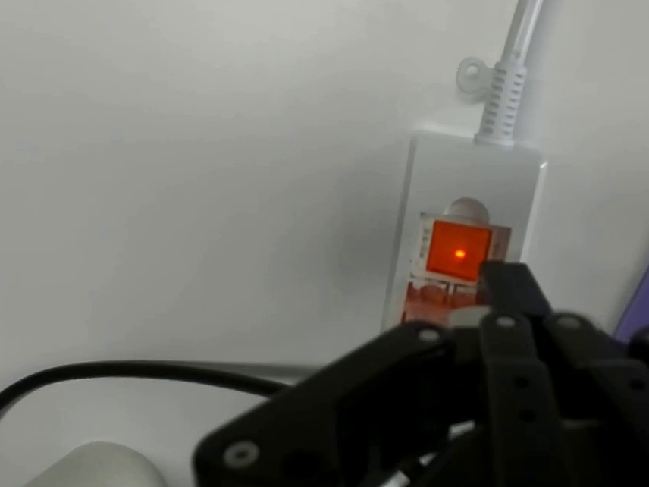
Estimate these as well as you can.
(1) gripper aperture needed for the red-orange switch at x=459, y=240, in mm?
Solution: roughly 21 mm
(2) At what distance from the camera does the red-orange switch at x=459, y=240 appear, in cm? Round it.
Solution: Around 20 cm.
